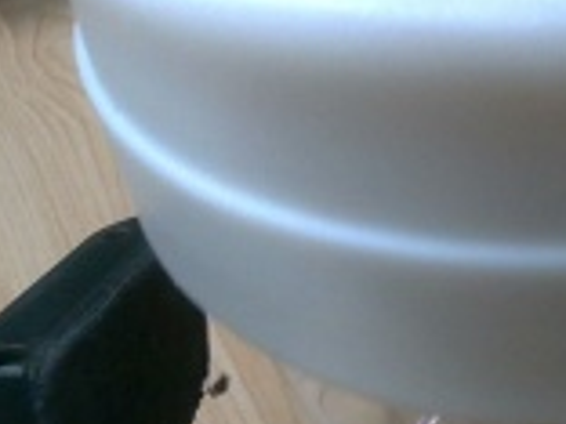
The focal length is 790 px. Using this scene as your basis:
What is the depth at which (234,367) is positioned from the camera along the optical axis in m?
0.17

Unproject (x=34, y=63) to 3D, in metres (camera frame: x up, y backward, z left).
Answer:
(0.049, -0.280, 0.080)

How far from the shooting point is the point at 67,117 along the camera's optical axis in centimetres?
25.3

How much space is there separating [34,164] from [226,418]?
0.365 feet

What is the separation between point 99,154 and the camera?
0.24 meters

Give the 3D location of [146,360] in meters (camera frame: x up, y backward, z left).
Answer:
(-0.015, -0.081, 0.013)

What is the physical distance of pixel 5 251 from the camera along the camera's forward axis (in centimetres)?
21.6

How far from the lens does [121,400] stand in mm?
78

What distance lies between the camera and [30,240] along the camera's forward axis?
8.53 inches

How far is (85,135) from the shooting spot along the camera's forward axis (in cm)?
24.5

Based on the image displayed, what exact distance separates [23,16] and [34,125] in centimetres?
7.1

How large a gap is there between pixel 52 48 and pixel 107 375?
23.0 centimetres

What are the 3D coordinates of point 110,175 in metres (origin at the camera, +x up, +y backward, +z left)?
(0.010, -0.228, 0.045)

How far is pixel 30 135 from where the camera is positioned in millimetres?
251

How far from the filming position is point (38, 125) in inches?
10.01
